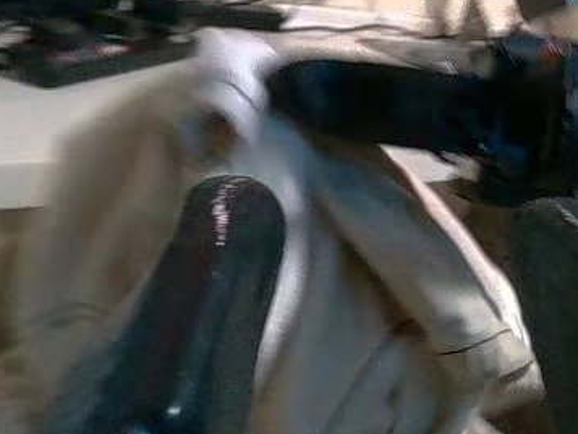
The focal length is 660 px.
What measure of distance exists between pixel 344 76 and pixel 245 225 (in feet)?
0.411

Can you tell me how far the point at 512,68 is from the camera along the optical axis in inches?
7.64

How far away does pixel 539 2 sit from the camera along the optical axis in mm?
211

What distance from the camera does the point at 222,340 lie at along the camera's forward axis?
0.224ft

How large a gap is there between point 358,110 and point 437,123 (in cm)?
2.5

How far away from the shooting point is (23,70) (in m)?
0.560

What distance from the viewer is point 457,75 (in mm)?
197

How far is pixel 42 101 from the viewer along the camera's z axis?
0.536 meters

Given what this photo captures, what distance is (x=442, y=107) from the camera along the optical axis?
0.199 metres

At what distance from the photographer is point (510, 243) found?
10.2 centimetres

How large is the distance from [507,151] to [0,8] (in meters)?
0.595

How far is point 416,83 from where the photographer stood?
0.198 metres

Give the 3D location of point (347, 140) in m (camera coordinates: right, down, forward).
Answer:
(0.019, -0.025, 0.210)

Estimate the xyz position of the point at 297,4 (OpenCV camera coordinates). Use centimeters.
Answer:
(1.2, -30.8, 93.5)

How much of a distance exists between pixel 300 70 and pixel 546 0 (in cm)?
8.6

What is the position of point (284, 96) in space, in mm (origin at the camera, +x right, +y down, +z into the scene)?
(-1, -38, 208)
